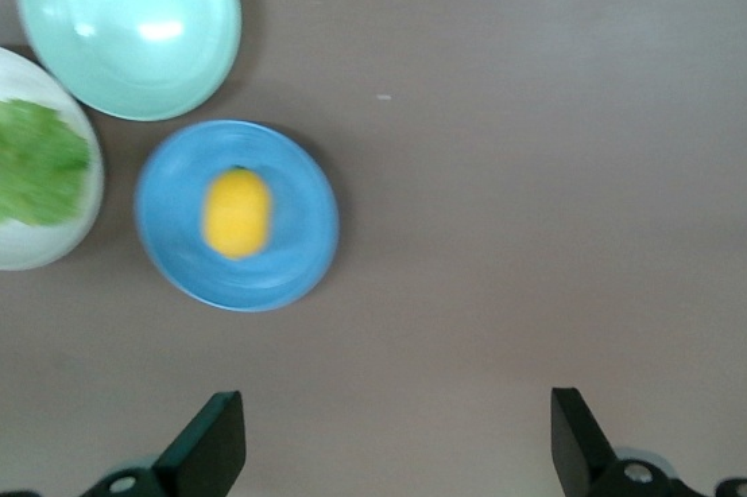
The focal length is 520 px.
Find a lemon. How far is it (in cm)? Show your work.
Pixel: (237, 201)
Edges: (232, 259), (241, 169)
Apparent span = √((241 - 232)² + (259 - 169)²) = 90 px
Physical span ≈ 8.6 cm
Depth = focal length · physical span / apparent span = 520 · 8.6 / 90 = 49.7 cm
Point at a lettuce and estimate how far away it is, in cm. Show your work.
Pixel: (43, 159)
Edges: (43, 107), (43, 224)
Apparent span = 224 - 107 = 117 px
Physical span ≈ 11.4 cm
Depth = focal length · physical span / apparent span = 520 · 11.4 / 117 = 50.7 cm
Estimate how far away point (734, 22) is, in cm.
48.1
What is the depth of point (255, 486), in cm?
63.4
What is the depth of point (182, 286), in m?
0.539
